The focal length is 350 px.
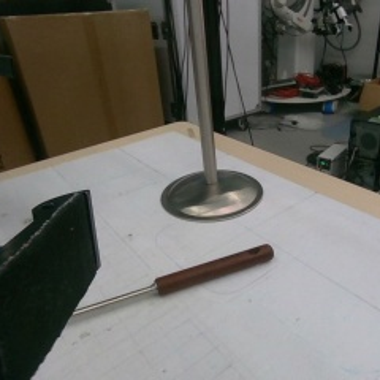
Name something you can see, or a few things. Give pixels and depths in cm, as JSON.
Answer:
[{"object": "brown grip", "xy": [214, 268], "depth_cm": 33.9}]

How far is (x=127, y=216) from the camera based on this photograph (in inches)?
18.62

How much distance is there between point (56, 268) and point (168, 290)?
0.271m

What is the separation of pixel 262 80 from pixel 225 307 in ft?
9.472

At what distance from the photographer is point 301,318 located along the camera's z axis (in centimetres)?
28.8

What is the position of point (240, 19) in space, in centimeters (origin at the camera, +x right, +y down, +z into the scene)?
(36.2, -122.6, 244.6)

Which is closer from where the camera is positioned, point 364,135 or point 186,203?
point 186,203

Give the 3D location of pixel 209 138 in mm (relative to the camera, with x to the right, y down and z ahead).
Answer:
(27, -69, 459)

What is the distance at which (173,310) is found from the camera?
31.5cm

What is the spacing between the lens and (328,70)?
3.086 meters

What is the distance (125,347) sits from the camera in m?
0.289

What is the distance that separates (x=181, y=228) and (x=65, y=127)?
5.172ft

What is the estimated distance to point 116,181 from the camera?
0.573m

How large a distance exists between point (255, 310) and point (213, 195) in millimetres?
210

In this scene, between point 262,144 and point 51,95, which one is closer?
point 51,95

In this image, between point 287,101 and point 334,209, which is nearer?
point 334,209

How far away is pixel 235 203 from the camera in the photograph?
46.1 centimetres

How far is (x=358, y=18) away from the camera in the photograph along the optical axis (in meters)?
2.980
